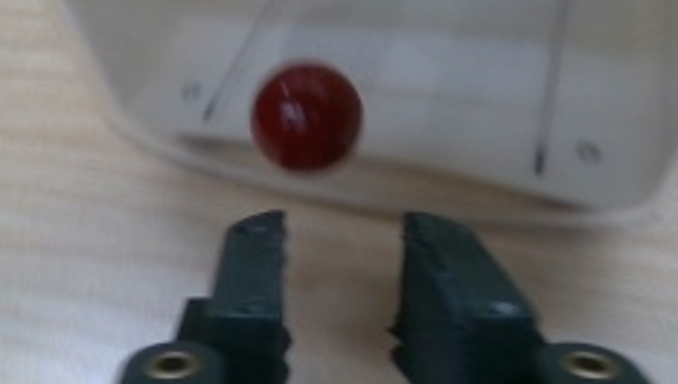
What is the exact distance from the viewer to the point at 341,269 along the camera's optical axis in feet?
0.482

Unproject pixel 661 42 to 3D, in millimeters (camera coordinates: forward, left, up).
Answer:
(184, -89, 41)

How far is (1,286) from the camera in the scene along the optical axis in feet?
0.495

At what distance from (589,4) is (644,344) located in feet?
0.355

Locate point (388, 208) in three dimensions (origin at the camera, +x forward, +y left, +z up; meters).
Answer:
(0.157, -0.012, -0.004)

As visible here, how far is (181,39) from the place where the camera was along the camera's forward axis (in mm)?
203

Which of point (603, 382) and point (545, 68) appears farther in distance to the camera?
point (545, 68)

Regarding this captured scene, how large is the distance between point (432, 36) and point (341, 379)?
0.356ft

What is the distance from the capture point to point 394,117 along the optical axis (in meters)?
0.174

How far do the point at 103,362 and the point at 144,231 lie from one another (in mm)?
36

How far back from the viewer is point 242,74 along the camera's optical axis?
190 millimetres

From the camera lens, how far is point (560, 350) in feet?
0.245

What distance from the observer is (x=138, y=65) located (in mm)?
196

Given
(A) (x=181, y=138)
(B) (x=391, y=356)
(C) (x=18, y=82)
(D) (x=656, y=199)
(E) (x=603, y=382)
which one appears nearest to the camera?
(E) (x=603, y=382)

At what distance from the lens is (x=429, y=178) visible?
0.530ft

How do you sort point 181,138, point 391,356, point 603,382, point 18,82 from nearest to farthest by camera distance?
1. point 603,382
2. point 391,356
3. point 181,138
4. point 18,82

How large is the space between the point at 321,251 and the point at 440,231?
58 mm

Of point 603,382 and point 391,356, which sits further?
point 391,356

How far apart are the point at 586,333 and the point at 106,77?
153 millimetres

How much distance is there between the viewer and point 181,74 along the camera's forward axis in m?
0.193

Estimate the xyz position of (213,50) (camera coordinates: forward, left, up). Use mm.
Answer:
(198, 39, 44)

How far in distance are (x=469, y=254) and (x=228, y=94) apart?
114 mm

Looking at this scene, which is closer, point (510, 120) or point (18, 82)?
point (510, 120)
